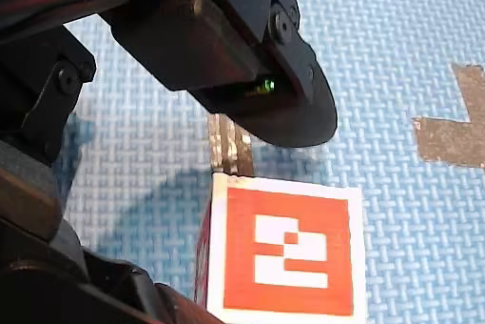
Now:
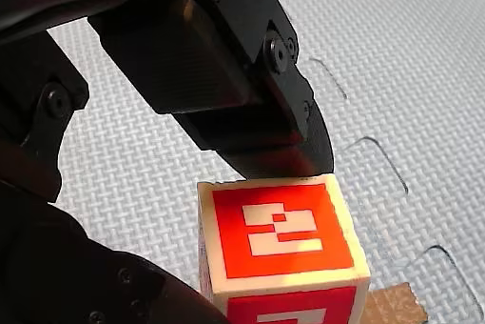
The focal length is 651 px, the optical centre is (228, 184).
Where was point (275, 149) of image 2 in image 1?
moved
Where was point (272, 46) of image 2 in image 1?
moved
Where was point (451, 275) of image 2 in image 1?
out of view
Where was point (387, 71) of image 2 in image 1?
out of view
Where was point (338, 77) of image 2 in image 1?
out of view
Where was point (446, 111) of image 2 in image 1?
out of view
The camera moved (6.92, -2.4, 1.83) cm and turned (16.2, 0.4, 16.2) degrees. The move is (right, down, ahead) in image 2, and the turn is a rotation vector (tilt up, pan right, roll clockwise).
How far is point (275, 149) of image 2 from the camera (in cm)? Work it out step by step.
Same point in image 1: it moved, so can't triangulate
Depth by eye ~ 14.1 cm
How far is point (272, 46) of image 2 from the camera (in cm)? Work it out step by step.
Same point in image 1: it moved, so can't triangulate
Depth by eye ~ 12.1 cm
